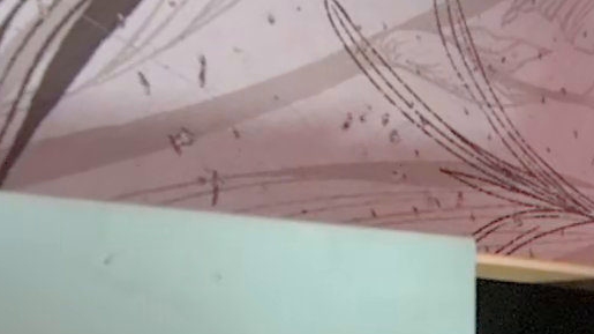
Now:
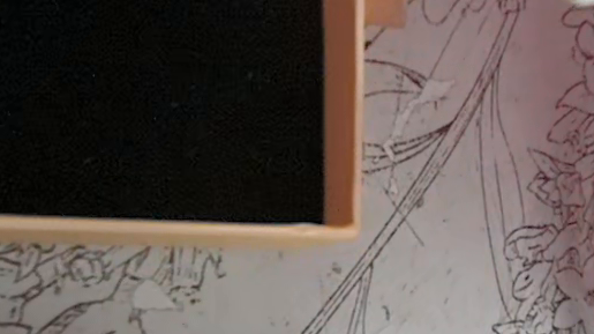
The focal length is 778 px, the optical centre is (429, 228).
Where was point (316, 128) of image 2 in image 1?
out of view
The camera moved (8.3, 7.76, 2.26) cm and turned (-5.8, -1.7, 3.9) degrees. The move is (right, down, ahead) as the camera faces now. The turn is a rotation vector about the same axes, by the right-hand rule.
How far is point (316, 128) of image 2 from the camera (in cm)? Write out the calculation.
In image 1: out of view, so can't triangulate
Estimated depth ≈ 13.4 cm
